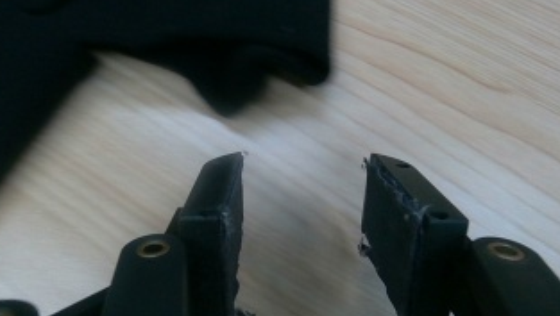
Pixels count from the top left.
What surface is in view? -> A light wood-grain surface
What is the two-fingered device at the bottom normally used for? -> Gripping and picking up objects
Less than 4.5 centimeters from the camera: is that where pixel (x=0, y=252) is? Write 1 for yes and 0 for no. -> 0
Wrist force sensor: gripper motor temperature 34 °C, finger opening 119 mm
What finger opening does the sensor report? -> The sensor reports a finger opening of 119 mm.
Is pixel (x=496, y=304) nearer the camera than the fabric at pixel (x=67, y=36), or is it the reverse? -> pixel (x=496, y=304)
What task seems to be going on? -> The robot seems to be about to grasp or handle a piece of black cloth.
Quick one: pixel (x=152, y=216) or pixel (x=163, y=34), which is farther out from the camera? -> pixel (x=163, y=34)
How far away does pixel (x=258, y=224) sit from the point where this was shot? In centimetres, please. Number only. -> 11.8
